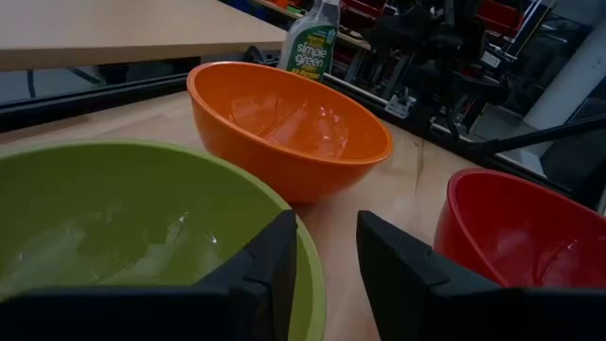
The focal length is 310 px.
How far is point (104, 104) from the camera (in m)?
0.371
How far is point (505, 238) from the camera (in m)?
0.314
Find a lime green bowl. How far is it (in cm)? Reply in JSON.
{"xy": [127, 212], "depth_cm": 21.1}
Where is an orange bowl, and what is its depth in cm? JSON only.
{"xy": [278, 123], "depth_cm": 41.8}
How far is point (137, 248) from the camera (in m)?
0.214
